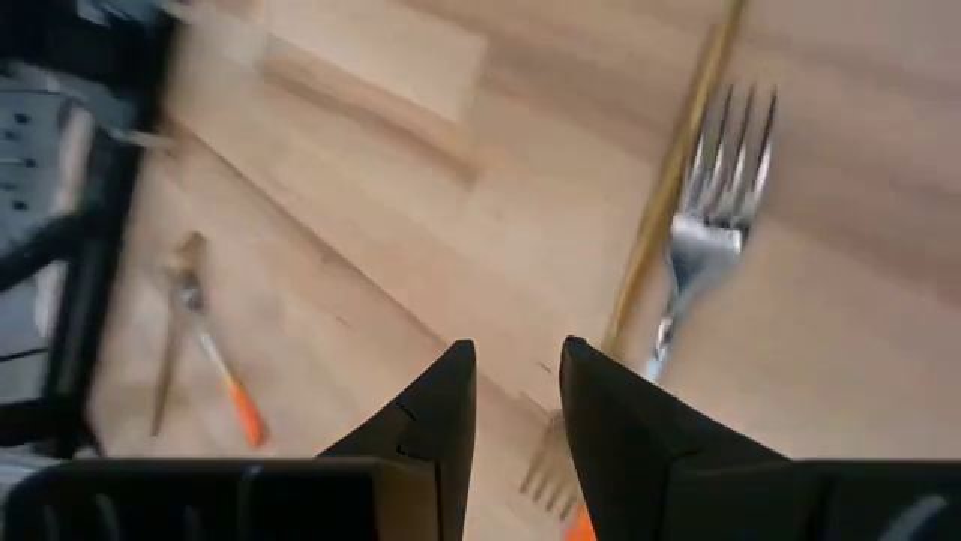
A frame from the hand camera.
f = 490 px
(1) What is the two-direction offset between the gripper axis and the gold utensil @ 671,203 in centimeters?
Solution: Right by 5.8 centimeters; up by 1.8 centimeters
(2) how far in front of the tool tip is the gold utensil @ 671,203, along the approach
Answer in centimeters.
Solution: 7.3 centimeters
